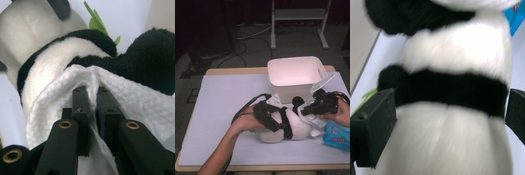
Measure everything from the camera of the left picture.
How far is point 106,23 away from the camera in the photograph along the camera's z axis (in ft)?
0.954

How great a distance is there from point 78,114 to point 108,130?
1.7 cm

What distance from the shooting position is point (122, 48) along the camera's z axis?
26.9 cm

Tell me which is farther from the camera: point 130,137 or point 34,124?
point 34,124

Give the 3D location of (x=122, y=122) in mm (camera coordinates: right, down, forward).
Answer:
(16, 16, 73)

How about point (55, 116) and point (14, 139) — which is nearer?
point (55, 116)

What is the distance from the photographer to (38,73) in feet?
0.384

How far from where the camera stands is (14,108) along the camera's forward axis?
0.257m

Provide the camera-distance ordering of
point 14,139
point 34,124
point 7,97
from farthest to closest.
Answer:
point 7,97 > point 14,139 > point 34,124

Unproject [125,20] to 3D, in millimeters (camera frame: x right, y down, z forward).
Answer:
(67, -119, 288)

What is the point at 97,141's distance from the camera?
76 millimetres

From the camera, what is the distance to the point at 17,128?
9.59 inches

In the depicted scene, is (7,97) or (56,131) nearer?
(56,131)

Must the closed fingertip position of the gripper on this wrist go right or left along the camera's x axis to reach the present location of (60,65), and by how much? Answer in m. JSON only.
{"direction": "left", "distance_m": 0.019}

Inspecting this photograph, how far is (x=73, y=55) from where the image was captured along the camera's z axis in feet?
0.450

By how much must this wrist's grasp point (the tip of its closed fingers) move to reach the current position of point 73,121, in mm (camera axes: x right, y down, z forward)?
(-5, 7, -40)

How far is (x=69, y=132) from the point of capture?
0.213ft

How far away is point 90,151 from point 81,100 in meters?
0.027

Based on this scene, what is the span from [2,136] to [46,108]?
0.634 ft

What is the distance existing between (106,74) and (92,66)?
11 millimetres

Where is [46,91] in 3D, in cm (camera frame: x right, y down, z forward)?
(-2.6, 0.3, 9.7)

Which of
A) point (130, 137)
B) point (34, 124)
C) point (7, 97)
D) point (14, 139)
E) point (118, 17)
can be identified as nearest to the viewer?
point (130, 137)

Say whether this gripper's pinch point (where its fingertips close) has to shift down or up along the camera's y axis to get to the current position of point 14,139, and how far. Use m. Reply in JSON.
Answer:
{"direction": "down", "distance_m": 0.073}

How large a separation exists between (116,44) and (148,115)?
19.5 centimetres

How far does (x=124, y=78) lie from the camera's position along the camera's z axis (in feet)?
0.352

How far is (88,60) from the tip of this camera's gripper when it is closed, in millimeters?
41

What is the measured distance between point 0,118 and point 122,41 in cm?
24.4
